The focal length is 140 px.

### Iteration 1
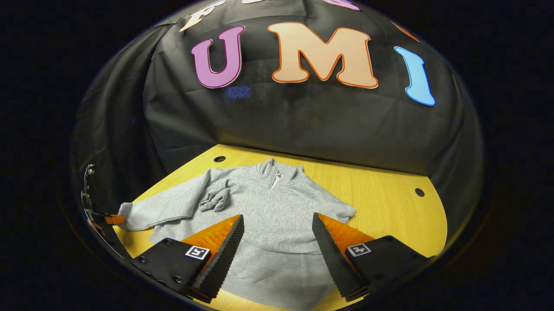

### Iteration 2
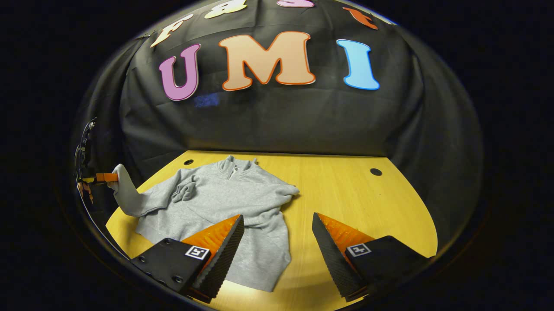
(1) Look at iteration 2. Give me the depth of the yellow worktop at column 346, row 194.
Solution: The yellow worktop at column 346, row 194 is at a depth of 365 mm.
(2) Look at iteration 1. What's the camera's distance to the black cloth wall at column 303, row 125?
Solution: The black cloth wall at column 303, row 125 is at a depth of 475 mm.
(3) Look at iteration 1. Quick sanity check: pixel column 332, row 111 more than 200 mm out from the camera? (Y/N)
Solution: Y.
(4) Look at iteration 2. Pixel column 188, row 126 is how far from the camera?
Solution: The z-distance from the camera to pixel column 188, row 126 is 583 mm.
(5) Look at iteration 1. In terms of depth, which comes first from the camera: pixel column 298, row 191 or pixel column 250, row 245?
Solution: Of pixel column 250, row 245 and pixel column 298, row 191, the one nearer the lens is pixel column 250, row 245.
